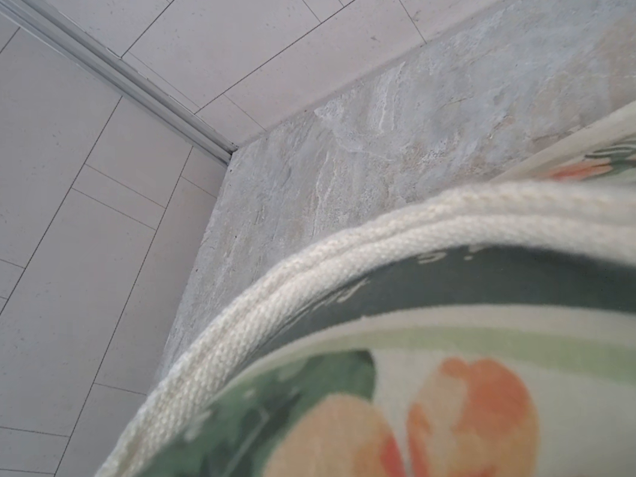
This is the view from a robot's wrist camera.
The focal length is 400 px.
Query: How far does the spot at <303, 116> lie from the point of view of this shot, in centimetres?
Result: 57.5 centimetres, roughly.
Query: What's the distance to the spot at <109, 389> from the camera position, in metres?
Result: I'd estimate 0.579 metres.
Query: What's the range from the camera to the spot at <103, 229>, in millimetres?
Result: Around 608 millimetres.
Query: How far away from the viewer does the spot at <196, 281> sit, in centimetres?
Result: About 60.9 centimetres from the camera.
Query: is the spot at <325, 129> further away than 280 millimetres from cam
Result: Yes
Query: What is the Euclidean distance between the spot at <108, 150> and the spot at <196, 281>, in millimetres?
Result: Looks like 222 millimetres.
